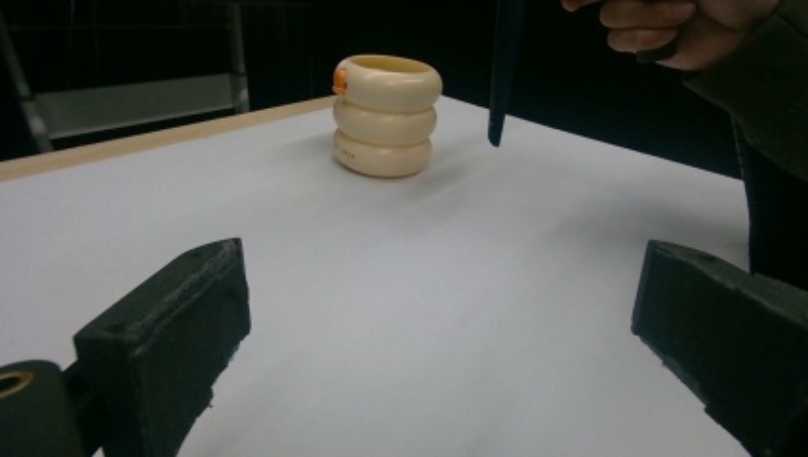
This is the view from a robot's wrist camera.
### How wide is the cup at [387, 86], for grasping purposes (cm)? Round it. Number only.
10

### What's the depth of the cup at [387, 86] in this frame (cm)? Round it. Number only.
36

